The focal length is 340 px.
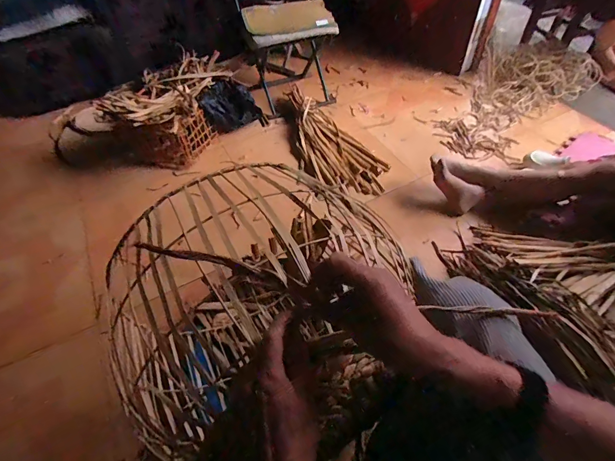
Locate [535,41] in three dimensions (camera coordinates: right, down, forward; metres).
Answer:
(1.188, -0.986, 1.793)

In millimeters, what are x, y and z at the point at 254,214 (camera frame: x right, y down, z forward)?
(-73, -22, 474)

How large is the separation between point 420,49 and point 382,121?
2.208ft

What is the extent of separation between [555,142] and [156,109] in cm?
157.0

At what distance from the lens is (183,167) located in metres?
1.411

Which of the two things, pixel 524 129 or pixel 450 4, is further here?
pixel 450 4

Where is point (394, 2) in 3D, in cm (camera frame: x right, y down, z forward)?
(45.2, -118.9, 179.6)

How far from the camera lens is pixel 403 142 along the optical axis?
1.428 metres

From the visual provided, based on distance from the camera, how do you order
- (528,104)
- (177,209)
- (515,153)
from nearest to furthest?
1. (177,209)
2. (515,153)
3. (528,104)

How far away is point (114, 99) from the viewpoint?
1304 mm

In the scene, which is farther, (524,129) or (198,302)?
(524,129)

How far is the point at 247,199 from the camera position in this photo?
49.9 centimetres

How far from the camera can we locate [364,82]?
1.718 m

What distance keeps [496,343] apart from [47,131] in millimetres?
2003

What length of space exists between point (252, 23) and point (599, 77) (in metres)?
1.627

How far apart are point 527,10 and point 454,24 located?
623 mm

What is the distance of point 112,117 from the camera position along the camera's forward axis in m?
1.269

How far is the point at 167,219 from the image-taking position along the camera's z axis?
527mm

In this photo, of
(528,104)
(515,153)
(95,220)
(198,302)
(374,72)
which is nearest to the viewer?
(198,302)

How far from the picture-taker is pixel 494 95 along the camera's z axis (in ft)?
5.159

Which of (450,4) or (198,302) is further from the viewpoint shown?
(450,4)

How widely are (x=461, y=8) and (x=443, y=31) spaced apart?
0.427 feet

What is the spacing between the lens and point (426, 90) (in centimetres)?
166.2
